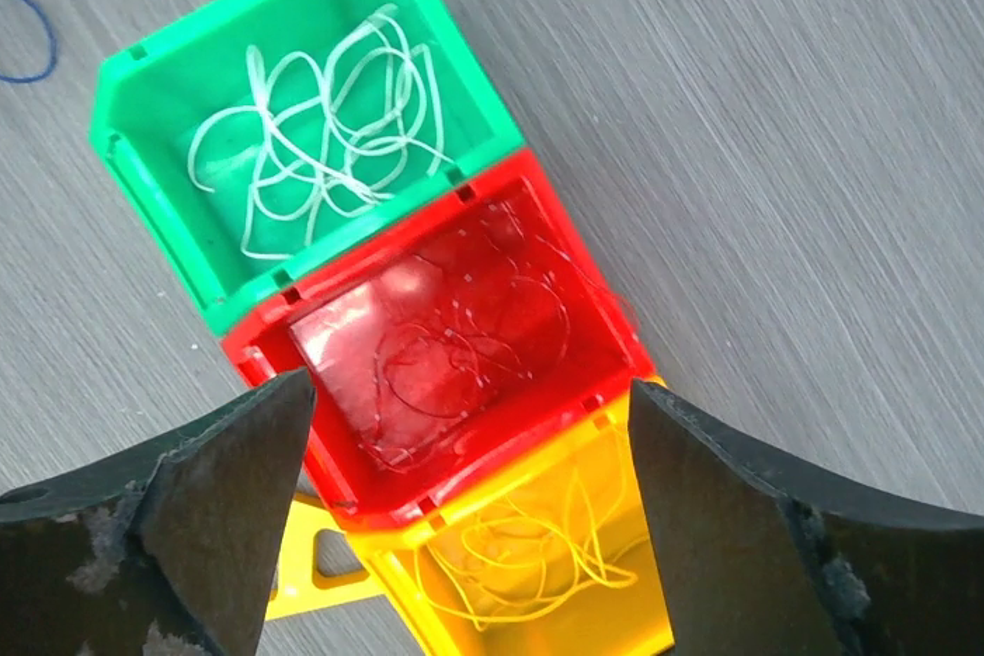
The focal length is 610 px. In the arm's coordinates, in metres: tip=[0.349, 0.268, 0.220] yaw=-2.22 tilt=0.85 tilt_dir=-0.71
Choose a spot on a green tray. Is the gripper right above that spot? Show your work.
Green tray: pixel (176, 79)
Spot straight below the gripper: (449, 337)
Error right in the picture ≈ -0.129 m
Error up in the picture ≈ 0.125 m
Picture right, in the arm's axes = (cos(yaw), sin(yaw)) = (cos(-2.22), sin(-2.22)) = (-0.605, -0.797)
Picture up, in the arm's axes = (-sin(yaw), cos(yaw)) = (0.797, -0.605)
Move = error right × picture right + error up × picture up = -0.129 × (-0.605, -0.797) + 0.125 × (0.797, -0.605) = (0.178, 0.027) m
New position = tip + move = (0.349, 0.268) + (0.178, 0.027) = (0.527, 0.295) m
Distance to move = √(0.178² + 0.027²) = 0.180 m
Lined up (within 0.02 m)? 0.180 ≥ 0.02, so no
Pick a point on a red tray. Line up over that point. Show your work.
Red tray: pixel (456, 329)
Spot straight below the gripper: (449, 337)
Error right in the picture ≈ 0.005 m
Error up in the picture ≈ 0.005 m
Picture right, in the arm's axes = (cos(yaw), sin(yaw)) = (cos(-2.22), sin(-2.22)) = (-0.605, -0.797)
Picture up, in the arm's axes = (-sin(yaw), cos(yaw)) = (0.797, -0.605)
Move = error right × picture right + error up × picture up = 0.005 × (-0.605, -0.797) + 0.005 × (0.797, -0.605) = (0.001, -0.007) m
New position = tip + move = (0.349, 0.268) + (0.001, -0.007) = (0.350, 0.261) m
Distance to move = √(0.001² + (-0.007)²) = 0.007 m
Lined up before moving (within 0.02 m)? 0.007 < 0.02, so yes
